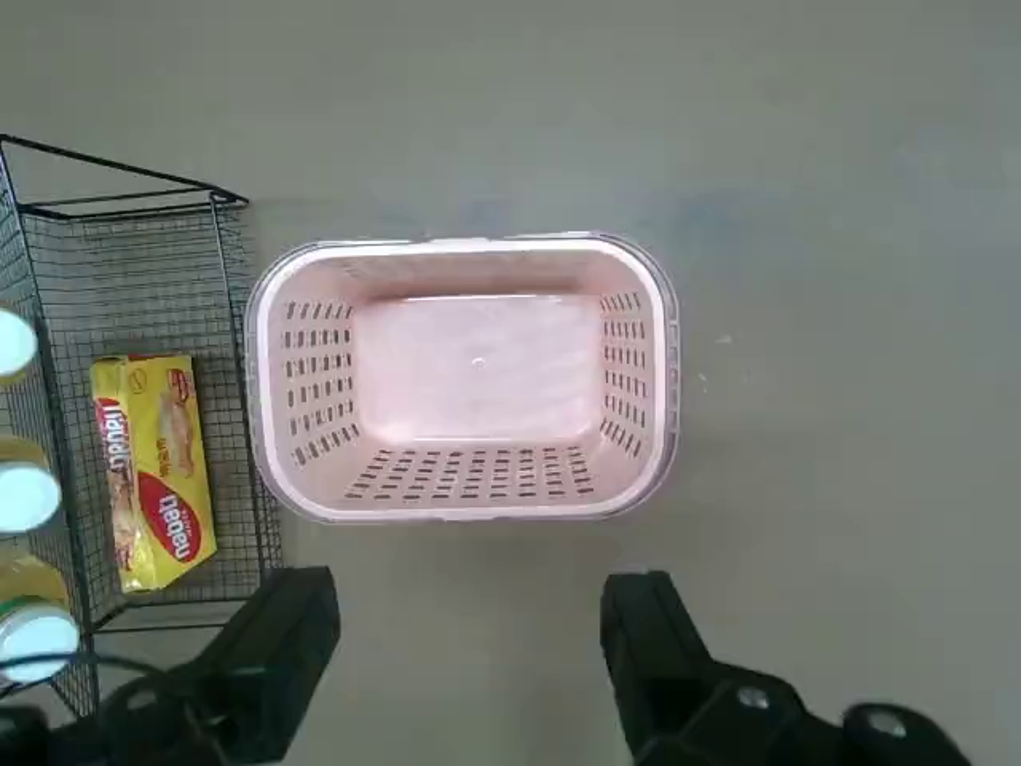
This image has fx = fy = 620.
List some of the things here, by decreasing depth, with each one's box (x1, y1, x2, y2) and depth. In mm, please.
- pink plastic basket: [246, 235, 680, 522], 594 mm
- black wire rack: [0, 134, 282, 651], 594 mm
- yellow snack box: [91, 356, 217, 592], 529 mm
- jar with white lid: [0, 555, 80, 683], 364 mm
- jar with white lid: [0, 434, 61, 535], 358 mm
- jar with white lid: [0, 303, 38, 385], 351 mm

